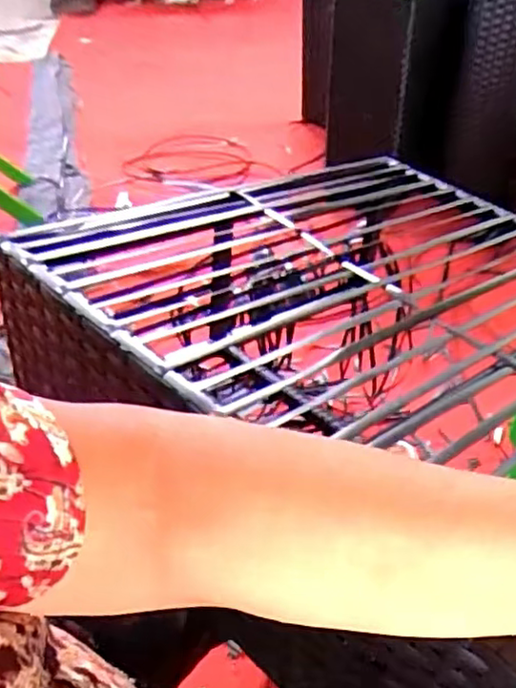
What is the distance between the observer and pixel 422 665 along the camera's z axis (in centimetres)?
30.2

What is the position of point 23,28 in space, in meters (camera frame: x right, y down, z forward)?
(-0.781, -1.040, 2.532)

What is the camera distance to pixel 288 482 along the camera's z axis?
0.265 m

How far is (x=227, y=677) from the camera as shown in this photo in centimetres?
81.6

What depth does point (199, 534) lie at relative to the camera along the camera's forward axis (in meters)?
0.267

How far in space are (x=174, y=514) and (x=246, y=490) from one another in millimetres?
32

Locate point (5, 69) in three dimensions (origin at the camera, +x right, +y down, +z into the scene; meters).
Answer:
(-0.723, -0.771, 2.155)

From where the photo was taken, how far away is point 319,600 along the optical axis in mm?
268

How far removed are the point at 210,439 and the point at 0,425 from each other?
82mm

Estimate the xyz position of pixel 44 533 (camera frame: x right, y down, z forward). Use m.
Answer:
(-0.077, 0.071, 0.239)

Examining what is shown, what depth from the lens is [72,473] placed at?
248 mm

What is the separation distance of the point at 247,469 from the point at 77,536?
2.79 inches

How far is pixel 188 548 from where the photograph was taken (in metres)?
0.267

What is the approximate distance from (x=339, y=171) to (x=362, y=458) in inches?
21.17

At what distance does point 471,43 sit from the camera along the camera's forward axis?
150.8 cm

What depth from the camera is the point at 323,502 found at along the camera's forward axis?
0.261 metres
